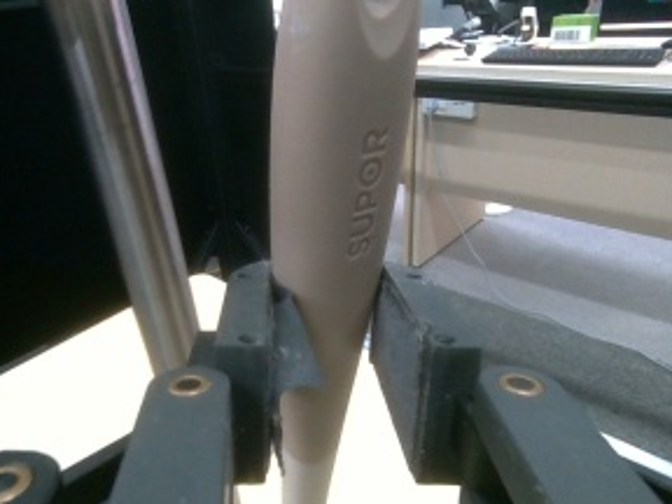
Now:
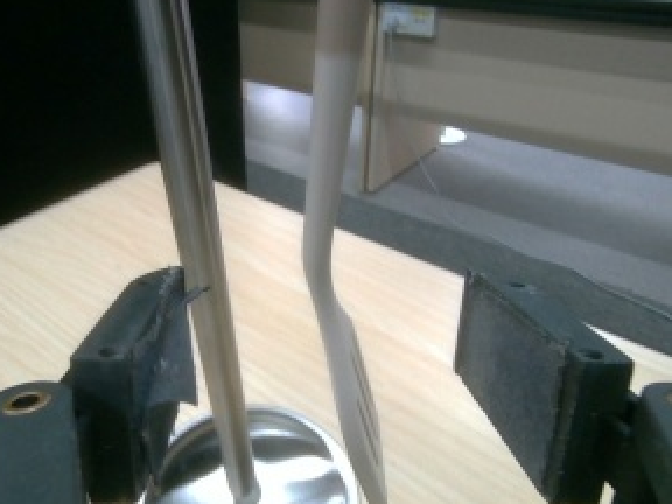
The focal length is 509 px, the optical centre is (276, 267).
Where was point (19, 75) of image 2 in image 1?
[74, 178]
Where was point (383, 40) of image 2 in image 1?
[423, 122]
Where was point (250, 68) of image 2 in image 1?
hidden
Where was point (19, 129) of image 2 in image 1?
[72, 226]
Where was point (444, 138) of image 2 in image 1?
[489, 209]
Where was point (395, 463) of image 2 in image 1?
out of view
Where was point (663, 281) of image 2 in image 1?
out of view
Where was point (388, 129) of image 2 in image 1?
[431, 205]
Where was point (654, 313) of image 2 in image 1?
out of view
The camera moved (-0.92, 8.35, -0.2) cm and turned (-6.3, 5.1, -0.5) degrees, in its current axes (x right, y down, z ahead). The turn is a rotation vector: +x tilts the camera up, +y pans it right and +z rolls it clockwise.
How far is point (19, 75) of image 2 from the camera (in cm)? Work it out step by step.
Match in image 1: (74, 178)
Lens distortion: small
Without the rotation = (74, 178) rotated by (6.3, -5.1, 0.5) degrees = (14, 112)
Disparity in y = 112 - 75 = 37 px
Pixels from centre = 112 - 267 = -155 px
Depth = (focal length · move down - pixels from centre · move ahead) / disparity = (509 · 8.35 - (-155) · (-0.2)) / 37 = (4250.15 - 31) / 37 = 4219.15 / 37 = 114.0 cm
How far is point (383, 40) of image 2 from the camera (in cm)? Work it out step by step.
Match in image 1: (423, 122)
Lens distortion: small
Without the rotation = (423, 122) rotated by (6.3, -5.1, 0.5) degrees = (381, 64)
Disparity in y = 64 - 40 = 24 px
Pixels from centre = 64 - 267 = -203 px
Depth = (focal length · move down - pixels from centre · move ahead) / disparity = (509 · 8.35 - (-203) · (-0.2)) / 24 = (4250.15 - 40.6) / 24 = 4209.55 / 24 = 175.4 cm
